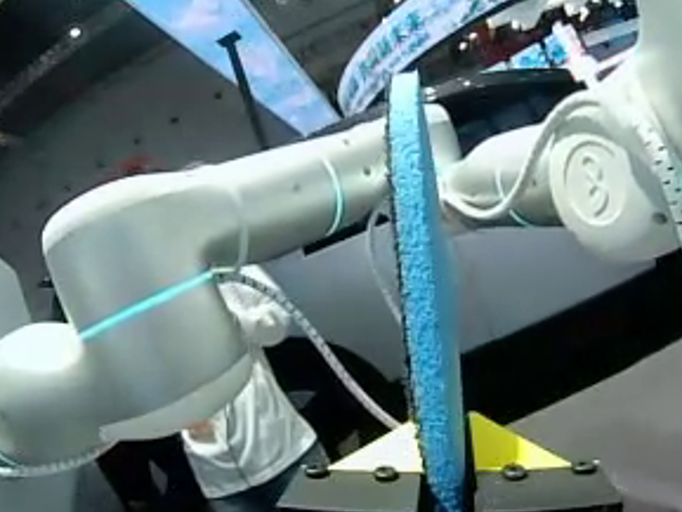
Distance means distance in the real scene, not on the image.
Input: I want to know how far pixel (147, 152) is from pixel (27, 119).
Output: Around 209 centimeters, point to point.
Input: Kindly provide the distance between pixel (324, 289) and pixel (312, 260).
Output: About 16 centimeters.
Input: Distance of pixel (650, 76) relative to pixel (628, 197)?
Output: Around 5 centimeters, point to point.
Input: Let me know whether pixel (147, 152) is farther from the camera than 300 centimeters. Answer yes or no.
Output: yes
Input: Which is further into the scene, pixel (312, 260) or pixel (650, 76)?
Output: Pixel (312, 260) is deeper.
